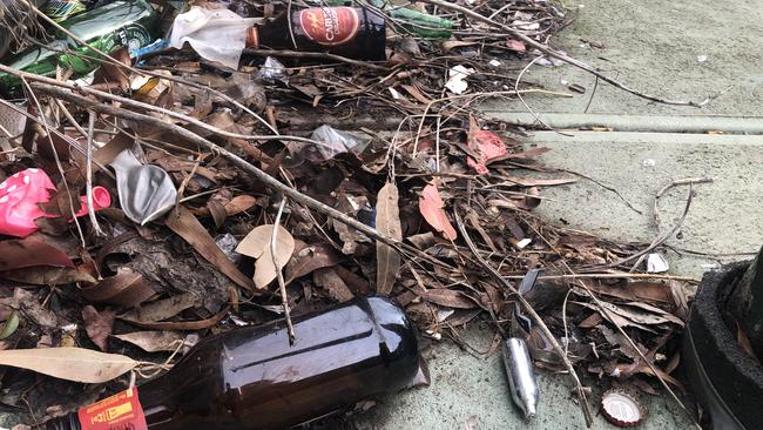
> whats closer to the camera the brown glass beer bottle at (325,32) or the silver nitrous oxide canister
the silver nitrous oxide canister
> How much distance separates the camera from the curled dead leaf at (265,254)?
~0.769 m
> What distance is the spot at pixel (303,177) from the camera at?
~0.853 m
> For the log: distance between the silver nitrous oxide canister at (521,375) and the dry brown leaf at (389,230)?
~0.179 m
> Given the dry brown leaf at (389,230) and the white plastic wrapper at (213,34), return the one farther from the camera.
the white plastic wrapper
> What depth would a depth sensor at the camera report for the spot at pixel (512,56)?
~1.232 m
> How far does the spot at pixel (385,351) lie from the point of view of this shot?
~0.700 m
